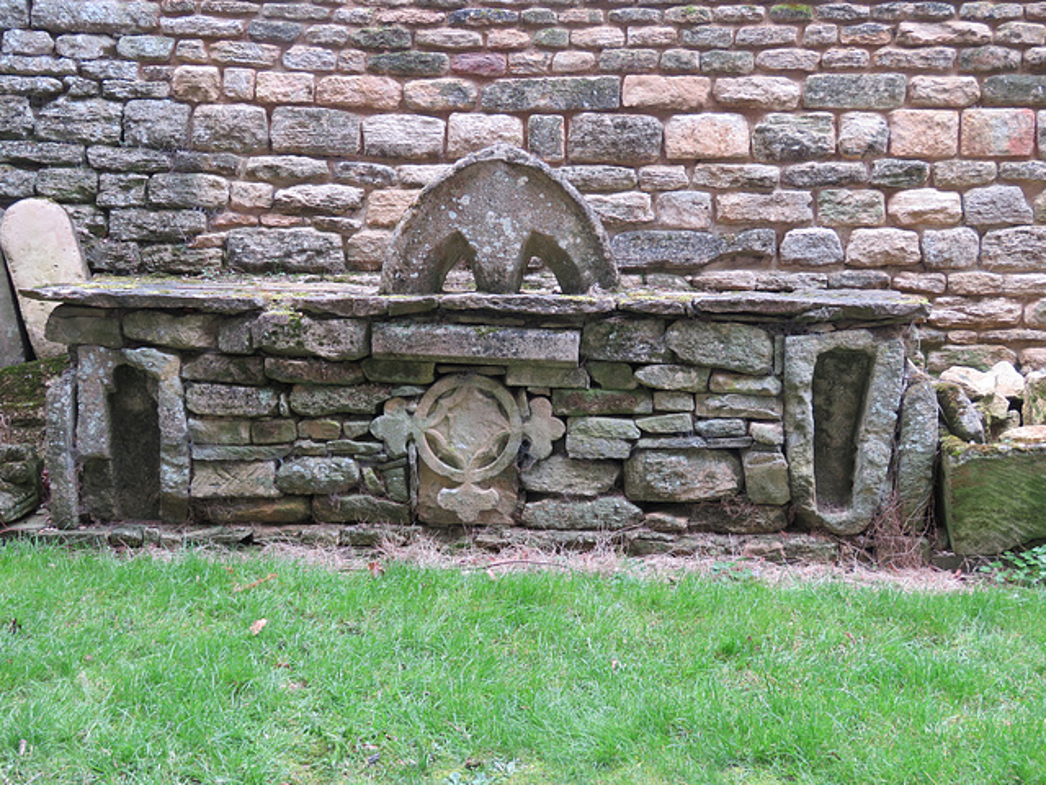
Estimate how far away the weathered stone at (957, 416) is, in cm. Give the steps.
Opposite edges: (946, 381), (975, 443)
True size ≈ 27.6 cm
Size in the image = √((975 - 946)² + (443 - 381)²) = 68 px
Focal length ≈ 780 px
Depth = focal length × true size / size in the image = 780 × 27.6 / 68 = 316.6 cm
